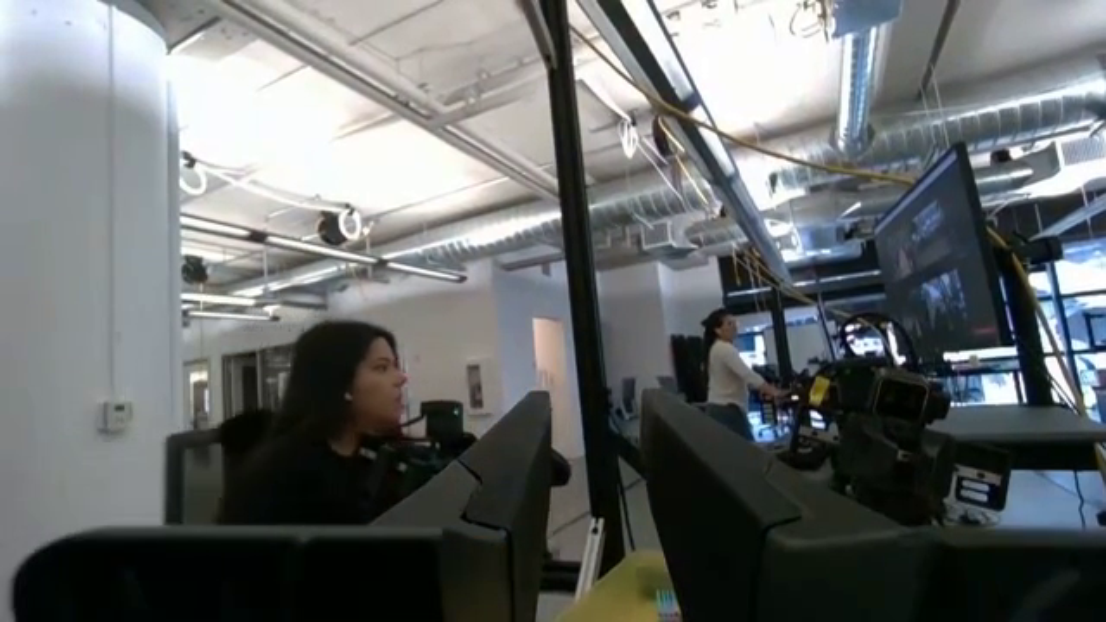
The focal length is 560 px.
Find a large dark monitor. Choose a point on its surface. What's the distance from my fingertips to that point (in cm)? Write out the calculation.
Where the fingertips would meet: pixel (603, 411), depth ≈ 10.9 cm
Large dark monitor: pixel (935, 251), depth ≈ 113.8 cm
Forward = object depth − fingertip depth = 113.8 − 10.9 = 102.9 cm
Right of the fingertips ≈ 78.3 cm
Down from the fingertips ≈ -15.1 cm
Total distance = √(forward² + right² + down²) = √(102.9² + 78.3² + (-15.1)²) = 130.2 cm
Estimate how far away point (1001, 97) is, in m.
3.681
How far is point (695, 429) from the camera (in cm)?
8.6
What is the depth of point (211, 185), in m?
4.069
